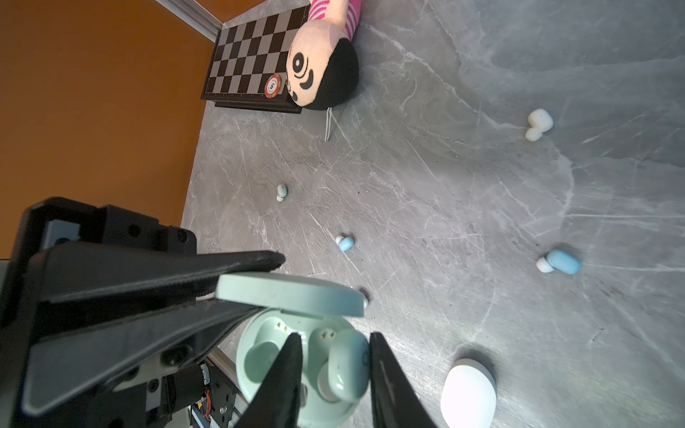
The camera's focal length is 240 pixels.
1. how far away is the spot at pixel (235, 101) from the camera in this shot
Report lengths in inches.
about 19.3 inches
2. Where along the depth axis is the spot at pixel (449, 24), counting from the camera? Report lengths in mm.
about 296 millimetres
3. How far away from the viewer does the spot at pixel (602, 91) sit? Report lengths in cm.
about 21.0 centimetres
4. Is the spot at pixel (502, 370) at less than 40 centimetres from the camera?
yes
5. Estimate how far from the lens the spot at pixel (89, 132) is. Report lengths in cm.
about 52.2 centimetres
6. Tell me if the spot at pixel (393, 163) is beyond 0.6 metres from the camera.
no
